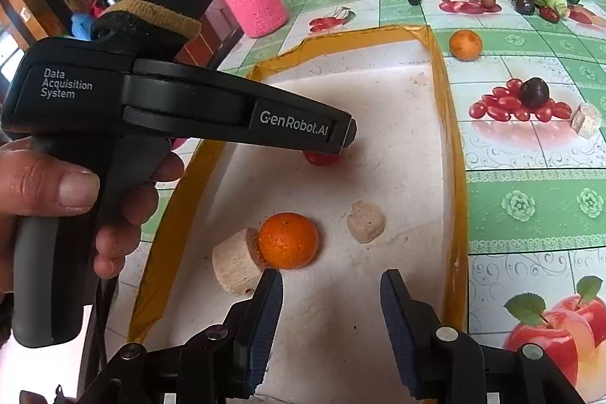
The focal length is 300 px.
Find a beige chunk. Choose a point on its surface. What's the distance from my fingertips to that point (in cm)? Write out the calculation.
Where the fingertips would meet: pixel (330, 281), depth ≈ 12.9 cm
Beige chunk: pixel (367, 222), depth ≈ 17.0 cm
Ahead = object depth − fingertip depth = 17.0 − 12.9 = 4.1 cm
Right of the fingertips ≈ 2.2 cm
Down from the fingertips ≈ -2.4 cm
Distance = √(ahead² + right² + down²) = √(4.1² + 2.2² + (-2.4)²) = 5.2 cm
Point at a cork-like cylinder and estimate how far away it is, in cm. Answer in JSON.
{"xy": [234, 262], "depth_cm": 16.4}
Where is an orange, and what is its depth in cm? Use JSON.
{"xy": [288, 241], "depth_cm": 16.7}
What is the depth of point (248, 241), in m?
0.170
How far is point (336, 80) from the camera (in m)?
0.276
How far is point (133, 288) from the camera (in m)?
0.219
